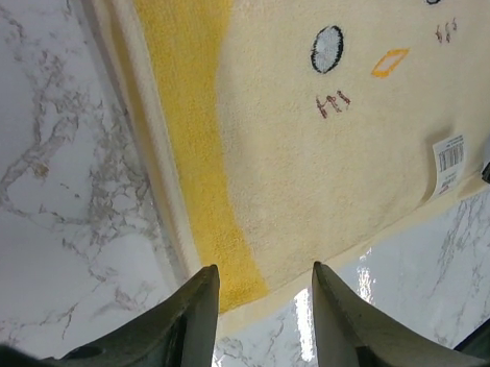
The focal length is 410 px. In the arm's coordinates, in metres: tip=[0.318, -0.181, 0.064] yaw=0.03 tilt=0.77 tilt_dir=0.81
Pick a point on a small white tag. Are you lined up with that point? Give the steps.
Small white tag: at (450, 150)
Going straight down, the gripper lands at: (203, 231)
Error right in the picture ~ 0.185 m
Error up in the picture ~ 0.015 m
Picture right, in the arm's axes = (cos(yaw), sin(yaw)) = (cos(0.03), sin(0.03)) = (1.000, 0.030)
Picture up, in the arm's axes = (-sin(yaw), cos(yaw)) = (-0.030, 1.000)
Move = error right * picture right + error up * picture up = 0.185 * (1.000, 0.030) + 0.015 * (-0.030, 1.000) = (0.185, 0.021) m
New position = tip + move = (0.318, -0.181) + (0.185, 0.021) = (0.503, -0.160) m
Length of the move = sqrt(0.185**2 + 0.021**2) = 0.186 m
Lined up (within 0.02 m)? 0.186 >= 0.02, so no
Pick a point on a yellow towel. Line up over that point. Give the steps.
Yellow towel: at (314, 108)
Going straight down, the gripper lands at: (203, 231)
Error right in the picture ~ 0.062 m
Error up in the picture ~ 0.051 m
Picture right, in the arm's axes = (cos(yaw), sin(yaw)) = (cos(0.03), sin(0.03)) = (1.000, 0.030)
Picture up, in the arm's axes = (-sin(yaw), cos(yaw)) = (-0.030, 1.000)
Move = error right * picture right + error up * picture up = 0.062 * (1.000, 0.030) + 0.051 * (-0.030, 1.000) = (0.060, 0.053) m
New position = tip + move = (0.318, -0.181) + (0.060, 0.053) = (0.378, -0.128) m
Length of the move = sqrt(0.060**2 + 0.053**2) = 0.080 m
Lined up before the move (within 0.02 m)? 0.080 >= 0.02, so no
